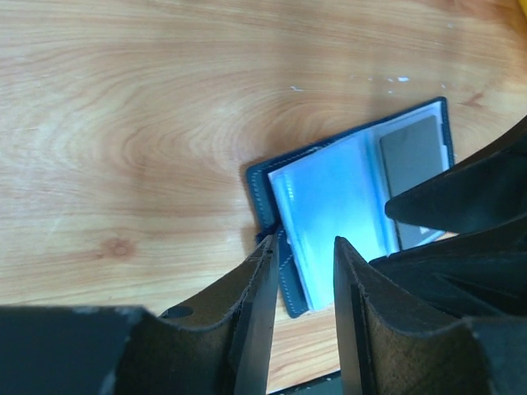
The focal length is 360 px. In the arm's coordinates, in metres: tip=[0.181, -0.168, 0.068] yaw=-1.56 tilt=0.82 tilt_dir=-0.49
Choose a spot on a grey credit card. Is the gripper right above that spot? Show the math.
Grey credit card: pixel (414, 150)
Spot straight below the gripper: (254, 212)
Gap right in the picture ≈ 0.112 m
Gap up in the picture ≈ 0.034 m
Picture right, in the arm's axes = (cos(yaw), sin(yaw)) = (cos(-1.56), sin(-1.56)) = (0.011, -1.000)
Picture up, in the arm's axes = (-sin(yaw), cos(yaw)) = (1.000, 0.011)
Move = gap right × picture right + gap up × picture up = 0.112 × (0.011, -1.000) + 0.034 × (1.000, 0.011) = (0.035, -0.112) m
Target = tip + move = (0.181, -0.168) + (0.035, -0.112) = (0.216, -0.280) m
Length of the move = √(0.035² + (-0.112)²) = 0.117 m
Lined up (within 0.02 m)? 0.117 ≥ 0.02, so no
